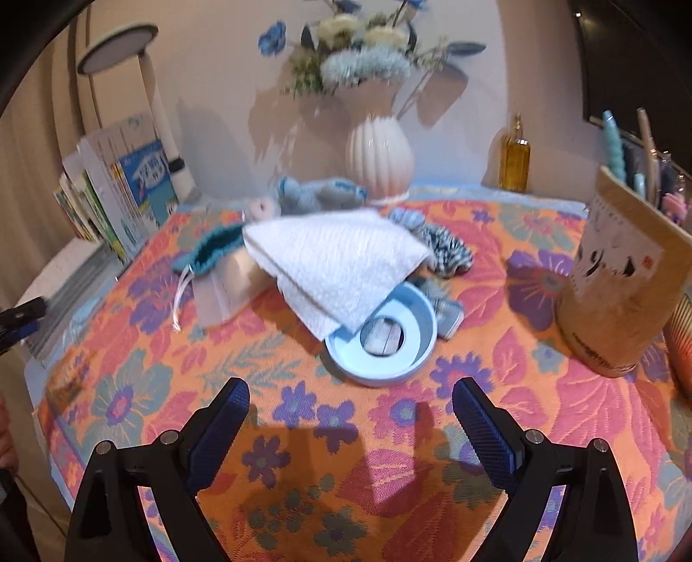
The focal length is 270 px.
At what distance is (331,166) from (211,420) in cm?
44.6

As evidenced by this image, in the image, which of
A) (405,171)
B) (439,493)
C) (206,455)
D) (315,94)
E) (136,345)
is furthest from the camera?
(315,94)

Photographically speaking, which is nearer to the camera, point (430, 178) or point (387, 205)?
point (387, 205)

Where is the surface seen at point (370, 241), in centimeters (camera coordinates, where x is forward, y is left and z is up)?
(15.3, -1.2, 3.8)

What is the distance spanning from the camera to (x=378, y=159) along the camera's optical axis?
28.3cm

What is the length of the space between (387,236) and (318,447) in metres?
0.13

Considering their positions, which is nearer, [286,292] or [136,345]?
[286,292]

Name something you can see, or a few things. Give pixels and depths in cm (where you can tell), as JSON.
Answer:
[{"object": "paper bag", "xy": [623, 281]}, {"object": "clear plastic pouch", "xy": [225, 290]}, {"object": "folded white towel", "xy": [337, 264], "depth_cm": 14.9}, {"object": "white ribbed vase", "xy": [381, 160], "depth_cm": 28.3}, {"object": "floral tablecloth", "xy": [389, 432], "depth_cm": 13.1}, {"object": "grey-blue plush toy", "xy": [316, 195], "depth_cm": 22.2}]

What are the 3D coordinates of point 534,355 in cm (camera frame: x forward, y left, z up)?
(14.4, -12.3, -3.3)

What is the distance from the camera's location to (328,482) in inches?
4.53

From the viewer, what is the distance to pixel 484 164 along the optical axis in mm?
351

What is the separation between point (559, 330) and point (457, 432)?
11.2 cm

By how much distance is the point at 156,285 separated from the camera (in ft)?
0.95

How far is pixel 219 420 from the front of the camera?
80 millimetres

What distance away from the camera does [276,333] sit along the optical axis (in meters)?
0.20

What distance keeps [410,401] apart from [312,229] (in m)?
0.12

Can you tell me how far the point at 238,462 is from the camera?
12.6 centimetres

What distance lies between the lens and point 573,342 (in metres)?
0.14
